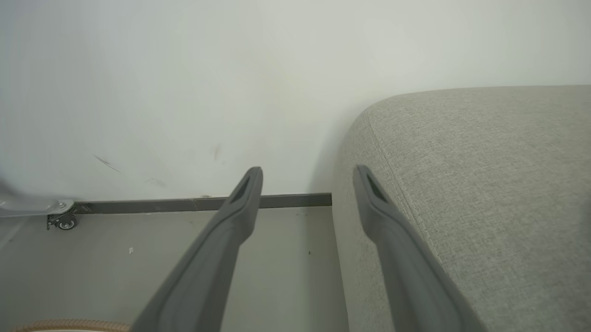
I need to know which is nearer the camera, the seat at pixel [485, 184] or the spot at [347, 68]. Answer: the seat at pixel [485, 184]
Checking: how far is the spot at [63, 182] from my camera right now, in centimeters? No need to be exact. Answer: 55 cm
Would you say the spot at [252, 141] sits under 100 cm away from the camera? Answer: yes
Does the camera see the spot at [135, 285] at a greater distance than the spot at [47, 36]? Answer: yes
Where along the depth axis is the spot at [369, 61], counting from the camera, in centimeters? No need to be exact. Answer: 35 cm
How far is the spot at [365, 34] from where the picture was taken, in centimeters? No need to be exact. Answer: 33 cm
